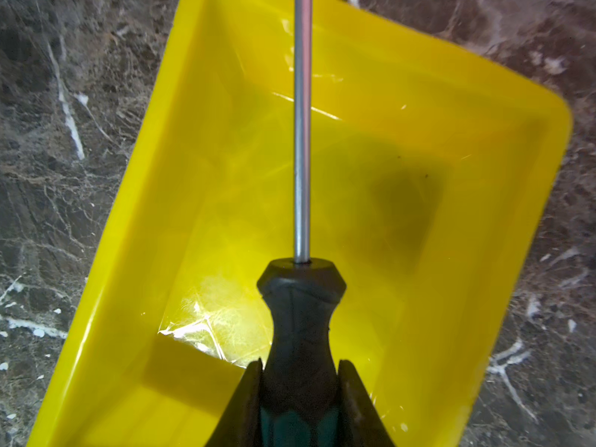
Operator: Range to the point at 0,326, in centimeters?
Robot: Roughly 18.2 centimeters.
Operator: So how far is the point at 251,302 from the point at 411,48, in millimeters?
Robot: Roughly 161 millimeters.
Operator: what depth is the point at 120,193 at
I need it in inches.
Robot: Roughly 4.1 inches.
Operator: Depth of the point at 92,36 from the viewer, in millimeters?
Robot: Roughly 183 millimeters.
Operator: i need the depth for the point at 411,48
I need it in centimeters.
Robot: Roughly 10.8 centimeters.
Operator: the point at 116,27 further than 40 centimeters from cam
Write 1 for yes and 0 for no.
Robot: 0
